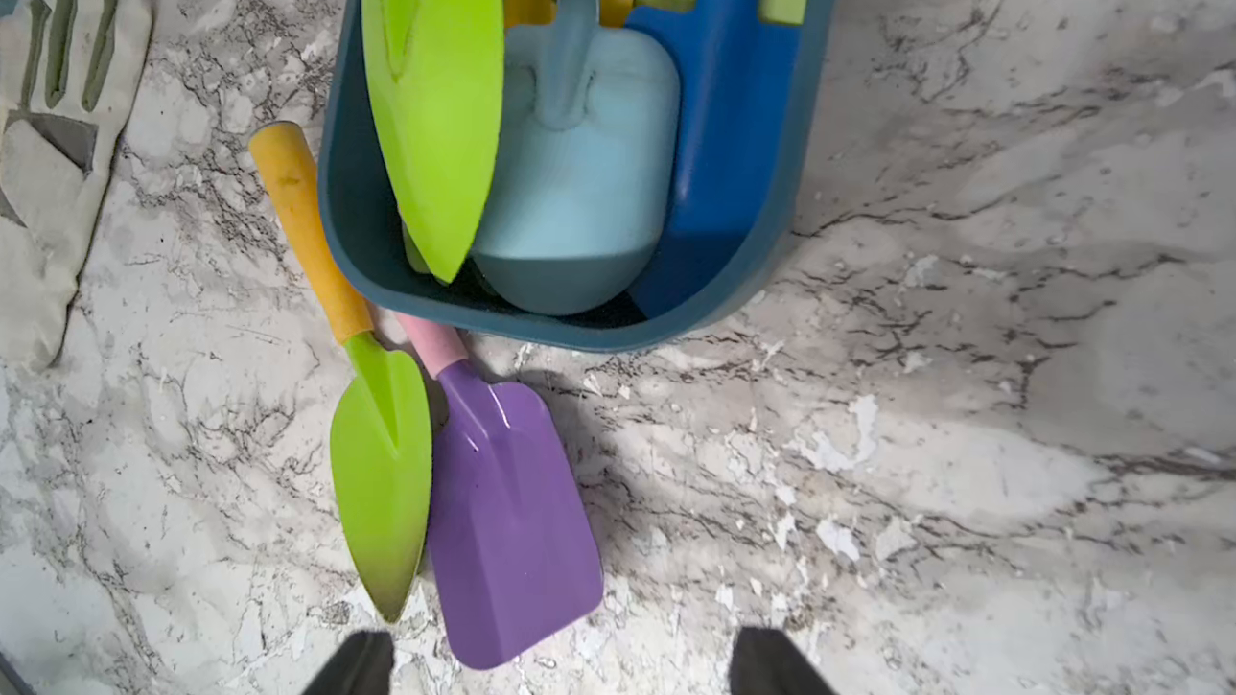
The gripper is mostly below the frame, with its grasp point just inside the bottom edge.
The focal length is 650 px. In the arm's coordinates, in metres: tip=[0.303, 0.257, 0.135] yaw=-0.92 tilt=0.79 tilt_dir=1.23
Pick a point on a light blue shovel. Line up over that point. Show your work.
Light blue shovel: pixel (577, 164)
Going straight down, the gripper lands at: (744, 546)
Error right in the picture ≈ -0.036 m
Error up in the picture ≈ 0.109 m
Picture right, in the arm's axes = (cos(yaw), sin(yaw)) = (cos(-0.92), sin(-0.92)) = (0.606, -0.796)
Picture up, in the arm's axes = (-sin(yaw), cos(yaw)) = (0.796, 0.606)
Move = error right × picture right + error up × picture up = -0.036 × (0.606, -0.796) + 0.109 × (0.796, 0.606) = (0.065, 0.095) m
Goal = tip + move = (0.303, 0.257) + (0.065, 0.095) = (0.368, 0.352) m
Length of the move = √(0.065² + 0.095²) = 0.115 m
Lined up before the move (within 0.02 m)? 0.115 ≥ 0.02, so no
